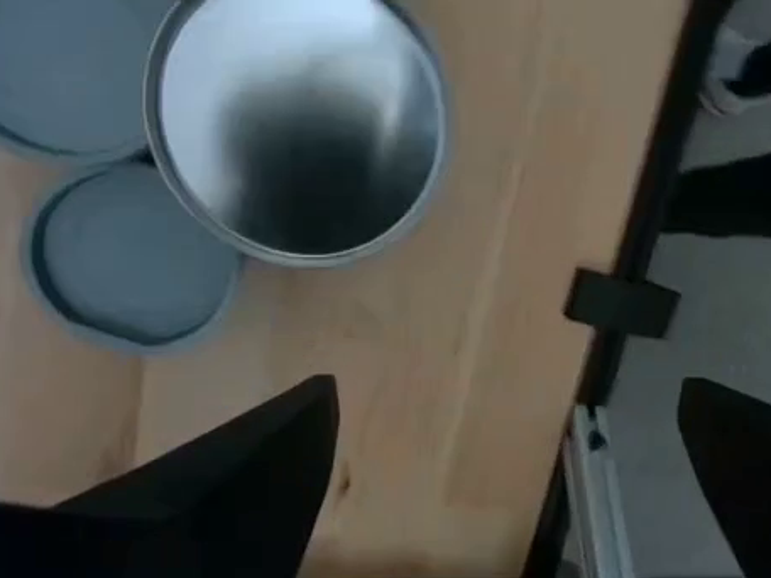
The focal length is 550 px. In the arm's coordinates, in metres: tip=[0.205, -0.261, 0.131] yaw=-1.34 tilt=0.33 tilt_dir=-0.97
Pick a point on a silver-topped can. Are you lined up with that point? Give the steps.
Silver-topped can: at (298, 125)
Where the gripper would land: (395, 285)
Error right in the picture ≈ -0.037 m
Error up in the picture ≈ 0.059 m
Picture right, in the arm's axes = (cos(yaw), sin(yaw)) = (cos(-1.34), sin(-1.34)) = (0.229, -0.973)
Picture up, in the arm's axes = (-sin(yaw), cos(yaw)) = (0.973, 0.229)
Move = error right * picture right + error up * picture up = -0.037 * (0.229, -0.973) + 0.059 * (0.973, 0.229) = (0.049, 0.050) m
Goal = tip + move = (0.205, -0.261) + (0.049, 0.050) = (0.254, -0.211) m
Distance to move = sqrt(0.049^2 + 0.050^2) = 0.070 m
Lined up (within 0.02 m)? 0.070 >= 0.02, so no
